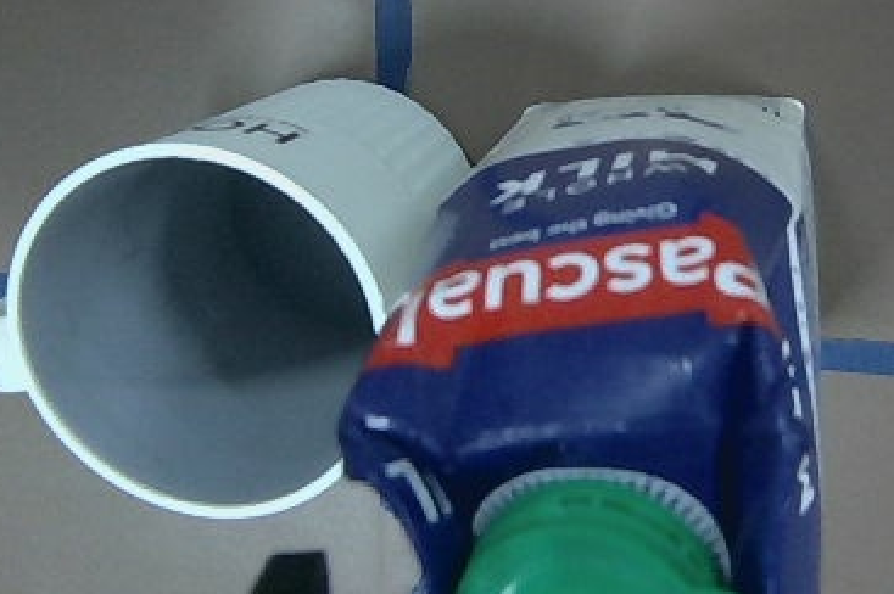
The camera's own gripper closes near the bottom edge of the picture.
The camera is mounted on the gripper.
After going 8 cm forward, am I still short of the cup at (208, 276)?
Yes
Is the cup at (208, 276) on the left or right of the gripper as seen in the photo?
Left
